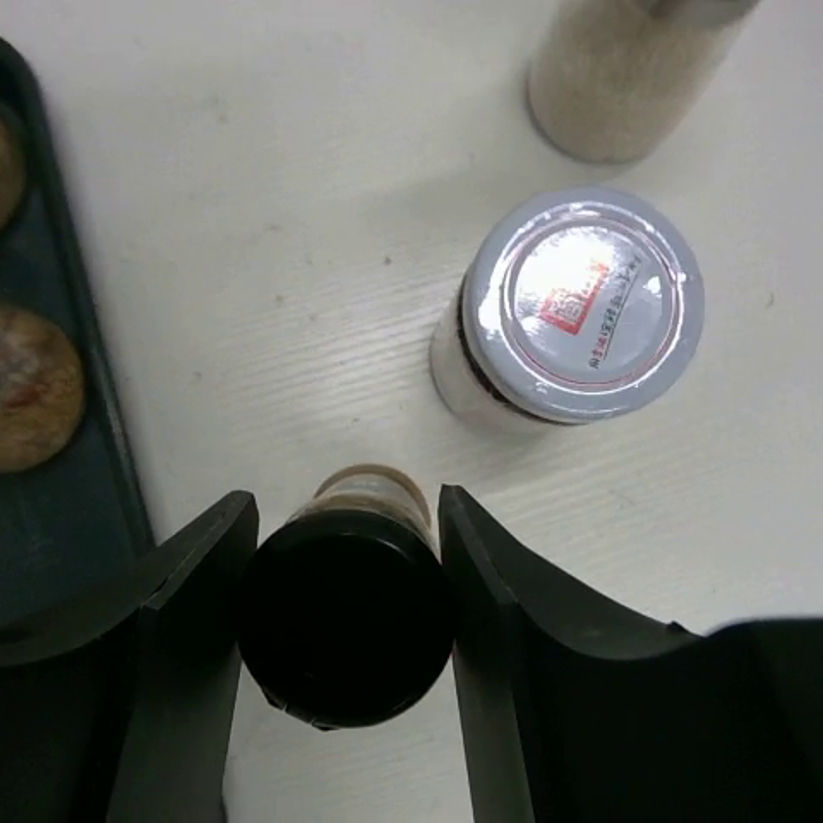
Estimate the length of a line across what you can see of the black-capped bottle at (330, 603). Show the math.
Real size ≈ 3.7 cm
Edge pixels: (239, 626), (444, 575)
Size in the image = sqrt((444 - 239)^2 + (626 - 575)^2) = 211 px
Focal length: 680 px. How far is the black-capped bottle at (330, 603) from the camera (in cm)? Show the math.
Distance from the camera = focal length * real size / size in the image = 680 * 3.7 / 211 = 11.9 cm
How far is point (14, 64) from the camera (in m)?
0.250
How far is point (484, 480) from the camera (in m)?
0.263
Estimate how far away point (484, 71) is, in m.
0.277
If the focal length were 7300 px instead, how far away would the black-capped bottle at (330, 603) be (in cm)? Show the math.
Distance from the camera = focal length * real size / size in the image = 7300 * 3.7 / 211 = 128.0 cm
